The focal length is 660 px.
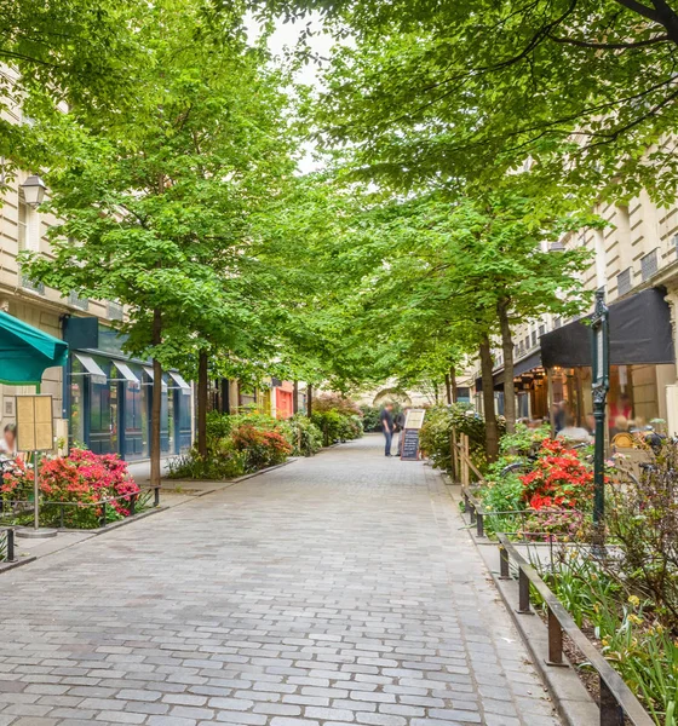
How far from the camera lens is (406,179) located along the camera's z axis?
6246 mm

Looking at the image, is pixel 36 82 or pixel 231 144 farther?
pixel 231 144

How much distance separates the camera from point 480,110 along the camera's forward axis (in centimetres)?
622

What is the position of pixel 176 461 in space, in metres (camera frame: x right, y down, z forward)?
(-5.10, 3.09, 20.62)

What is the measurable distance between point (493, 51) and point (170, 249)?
27.9 feet

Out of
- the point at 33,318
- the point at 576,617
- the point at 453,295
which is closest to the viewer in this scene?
the point at 576,617

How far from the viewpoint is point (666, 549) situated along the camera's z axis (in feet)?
15.0

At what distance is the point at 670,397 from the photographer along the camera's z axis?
11461 millimetres

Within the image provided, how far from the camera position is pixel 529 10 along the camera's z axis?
542 cm

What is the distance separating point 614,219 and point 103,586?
15.9 metres

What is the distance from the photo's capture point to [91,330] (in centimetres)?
1897

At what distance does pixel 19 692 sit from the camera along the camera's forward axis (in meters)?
4.16

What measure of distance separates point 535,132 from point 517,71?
0.69 meters

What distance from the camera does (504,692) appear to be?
4.21 metres

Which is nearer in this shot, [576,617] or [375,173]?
[576,617]

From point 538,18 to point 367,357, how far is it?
17.0 metres

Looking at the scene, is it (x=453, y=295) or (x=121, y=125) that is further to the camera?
(x=453, y=295)

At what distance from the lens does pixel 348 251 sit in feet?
44.3

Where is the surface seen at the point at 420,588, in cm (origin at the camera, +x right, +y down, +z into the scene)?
(83, 230, 671)

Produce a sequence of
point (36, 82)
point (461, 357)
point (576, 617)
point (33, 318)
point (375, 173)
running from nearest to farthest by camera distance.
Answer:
point (576, 617)
point (375, 173)
point (36, 82)
point (33, 318)
point (461, 357)

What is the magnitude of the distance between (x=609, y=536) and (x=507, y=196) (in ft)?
23.4

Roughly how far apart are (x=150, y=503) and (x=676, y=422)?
9.63m

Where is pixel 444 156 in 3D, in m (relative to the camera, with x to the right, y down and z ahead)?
(0.98, -1.91, 6.08)
